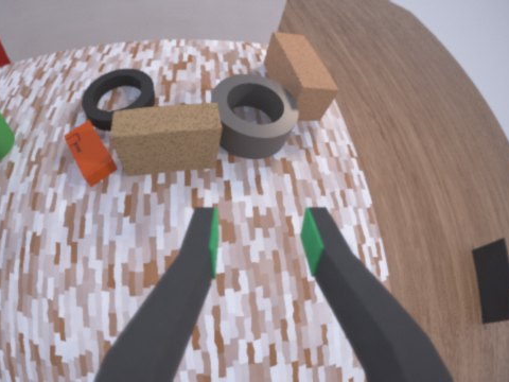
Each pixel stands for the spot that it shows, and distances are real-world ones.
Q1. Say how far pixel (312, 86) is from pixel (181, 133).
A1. 19 cm.

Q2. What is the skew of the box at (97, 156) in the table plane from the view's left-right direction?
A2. 47°.

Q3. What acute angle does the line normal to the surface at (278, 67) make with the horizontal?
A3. 0°.

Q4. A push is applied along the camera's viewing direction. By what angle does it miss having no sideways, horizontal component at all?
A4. 28°.

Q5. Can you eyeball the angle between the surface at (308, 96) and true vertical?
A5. 0°.

